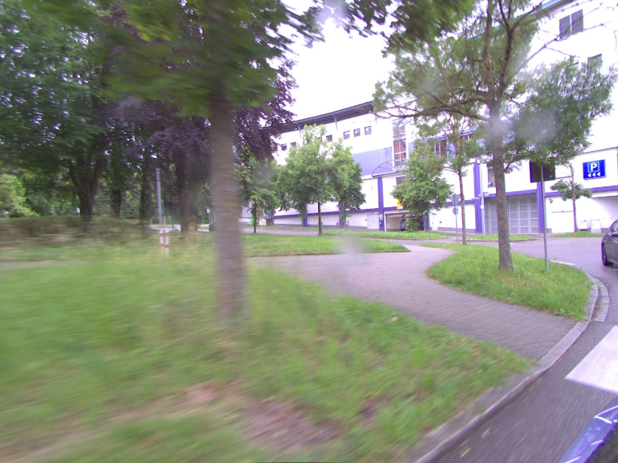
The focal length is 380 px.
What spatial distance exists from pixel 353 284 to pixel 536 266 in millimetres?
5116

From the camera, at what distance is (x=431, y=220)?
52162 millimetres

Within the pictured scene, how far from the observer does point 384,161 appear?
56.5 m

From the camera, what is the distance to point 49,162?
16007mm

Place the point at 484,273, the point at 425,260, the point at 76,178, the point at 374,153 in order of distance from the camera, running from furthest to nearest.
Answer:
the point at 374,153 → the point at 76,178 → the point at 425,260 → the point at 484,273

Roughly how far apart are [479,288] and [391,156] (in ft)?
162

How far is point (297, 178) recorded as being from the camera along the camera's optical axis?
33.0 meters

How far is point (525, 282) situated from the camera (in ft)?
27.9

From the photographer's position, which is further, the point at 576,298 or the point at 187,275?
the point at 576,298

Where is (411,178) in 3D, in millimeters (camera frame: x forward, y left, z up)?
(45230, -12085, 6017)

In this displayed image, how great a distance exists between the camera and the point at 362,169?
5453 cm

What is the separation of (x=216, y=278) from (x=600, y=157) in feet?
143

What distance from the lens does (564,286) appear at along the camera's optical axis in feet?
26.4

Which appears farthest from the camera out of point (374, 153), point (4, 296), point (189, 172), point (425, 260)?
point (374, 153)

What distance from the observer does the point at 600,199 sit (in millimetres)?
37833

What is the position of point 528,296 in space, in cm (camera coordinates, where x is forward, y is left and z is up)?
(745, -419, -120)

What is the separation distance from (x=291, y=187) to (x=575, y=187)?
25937 mm

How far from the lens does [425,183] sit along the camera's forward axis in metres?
42.6

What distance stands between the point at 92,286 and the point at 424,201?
4567 cm

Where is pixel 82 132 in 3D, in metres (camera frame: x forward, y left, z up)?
(14.94, 8.97, 3.80)

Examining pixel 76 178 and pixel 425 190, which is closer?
pixel 76 178

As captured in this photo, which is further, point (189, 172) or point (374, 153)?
point (374, 153)

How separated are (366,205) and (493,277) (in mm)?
50722
